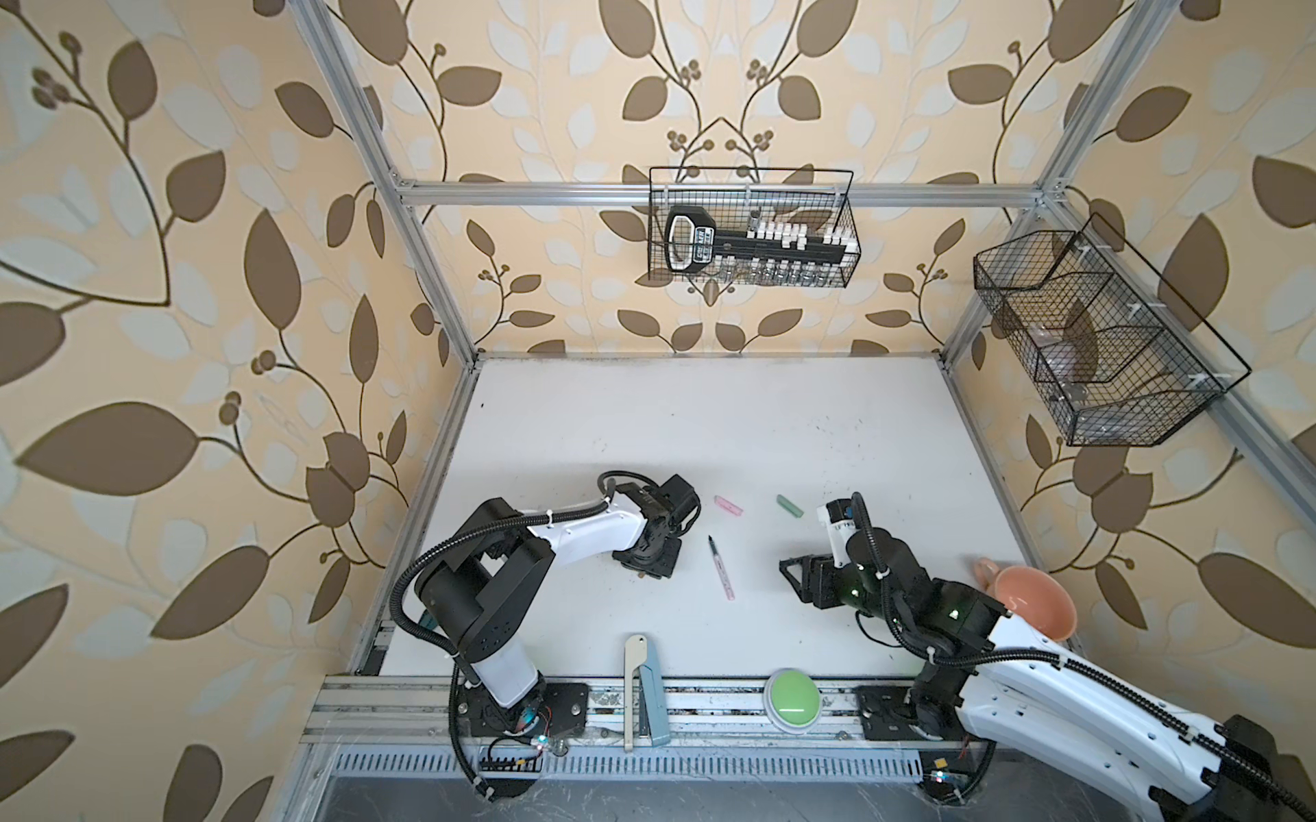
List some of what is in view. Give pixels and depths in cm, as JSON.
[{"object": "side black wire basket", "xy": [1108, 344], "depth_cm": 76.2}, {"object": "pink pen cap", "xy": [726, 504], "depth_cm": 96.6}, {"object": "rear black wire basket", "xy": [708, 227], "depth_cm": 82.5}, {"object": "green round button", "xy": [791, 703], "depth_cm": 74.1}, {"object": "black socket set rail", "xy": [693, 240], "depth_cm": 84.7}]
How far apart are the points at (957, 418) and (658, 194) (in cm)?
79.1
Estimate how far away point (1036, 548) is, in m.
0.964
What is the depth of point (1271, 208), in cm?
59.2
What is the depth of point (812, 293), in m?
1.131
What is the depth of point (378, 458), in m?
0.925
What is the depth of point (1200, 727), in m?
0.436
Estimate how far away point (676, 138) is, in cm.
87.2
